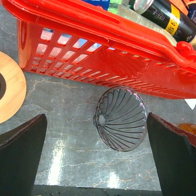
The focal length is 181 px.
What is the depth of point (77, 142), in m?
0.342
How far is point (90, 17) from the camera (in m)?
0.105
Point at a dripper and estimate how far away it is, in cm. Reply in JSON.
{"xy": [121, 118], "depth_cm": 36.8}
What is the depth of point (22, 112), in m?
0.303
